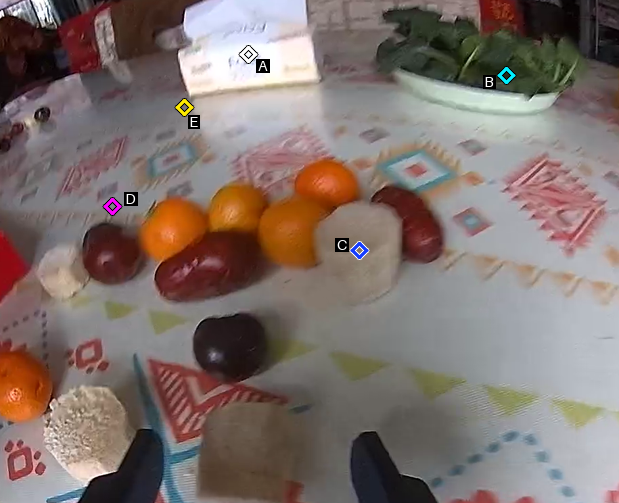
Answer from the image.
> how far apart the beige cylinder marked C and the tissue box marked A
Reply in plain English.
Just about 11.7 in.
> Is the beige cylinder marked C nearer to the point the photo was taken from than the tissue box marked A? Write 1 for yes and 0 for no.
1
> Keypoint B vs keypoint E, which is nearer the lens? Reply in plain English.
Keypoint B is nearer the lens.
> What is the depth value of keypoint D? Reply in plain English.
10.6 in, roughly.
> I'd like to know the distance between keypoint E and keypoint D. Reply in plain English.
Straight line: 6.9 in.
